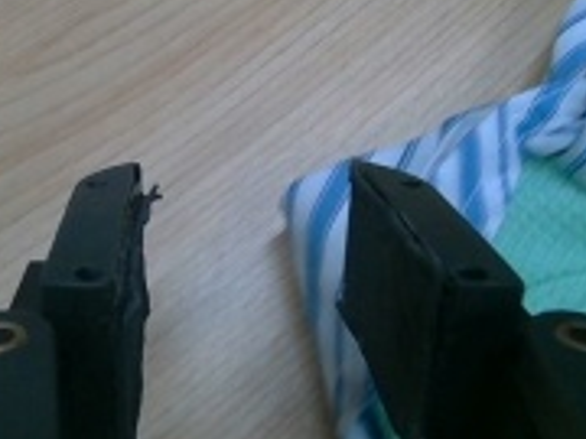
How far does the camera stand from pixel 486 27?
16.9 centimetres

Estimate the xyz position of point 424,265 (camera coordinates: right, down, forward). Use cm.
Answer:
(1.3, 0.5, 7.7)

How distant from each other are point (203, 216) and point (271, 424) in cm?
4.2

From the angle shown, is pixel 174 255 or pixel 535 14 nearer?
pixel 174 255

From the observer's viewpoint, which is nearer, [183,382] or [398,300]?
[398,300]

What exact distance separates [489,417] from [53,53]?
12.0cm

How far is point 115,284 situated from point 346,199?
0.050m

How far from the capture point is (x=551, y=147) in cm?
14.2

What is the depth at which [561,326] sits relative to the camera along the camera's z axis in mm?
74

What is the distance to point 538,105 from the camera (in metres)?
0.141

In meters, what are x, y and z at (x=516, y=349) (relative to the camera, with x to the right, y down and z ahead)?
(0.021, 0.013, 0.074)

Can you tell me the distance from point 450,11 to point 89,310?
0.126 m

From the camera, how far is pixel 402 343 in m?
0.081

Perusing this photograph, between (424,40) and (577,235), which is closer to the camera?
(577,235)

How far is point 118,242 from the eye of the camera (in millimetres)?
83

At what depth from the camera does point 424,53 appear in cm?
16.5

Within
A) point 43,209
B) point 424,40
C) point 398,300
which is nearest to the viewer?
point 398,300

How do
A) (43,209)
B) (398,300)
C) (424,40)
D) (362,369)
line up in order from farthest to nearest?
(424,40)
(43,209)
(362,369)
(398,300)

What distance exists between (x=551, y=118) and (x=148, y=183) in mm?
79

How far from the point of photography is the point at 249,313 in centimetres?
13.9

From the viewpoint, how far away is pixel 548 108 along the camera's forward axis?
14.1 centimetres

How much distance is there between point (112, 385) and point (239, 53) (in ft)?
0.325

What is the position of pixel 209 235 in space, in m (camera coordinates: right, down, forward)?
(-0.017, 0.003, 0.143)
